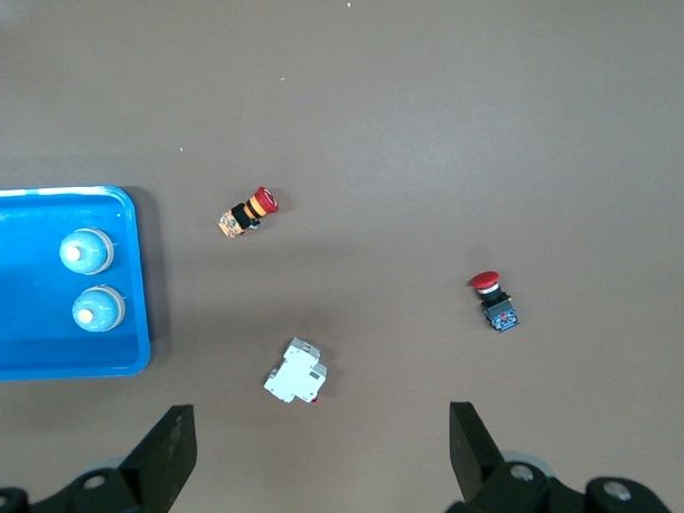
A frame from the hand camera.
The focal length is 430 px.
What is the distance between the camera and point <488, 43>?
approx. 55.6 centimeters
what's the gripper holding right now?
nothing, it's empty
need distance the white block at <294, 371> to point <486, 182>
approx. 36.6 centimeters
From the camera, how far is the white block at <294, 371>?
approx. 59.5 centimeters
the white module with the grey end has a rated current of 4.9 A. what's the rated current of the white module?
the white module is rated at 4.9 A.
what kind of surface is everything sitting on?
a plain, smooth grey surface
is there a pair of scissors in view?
no
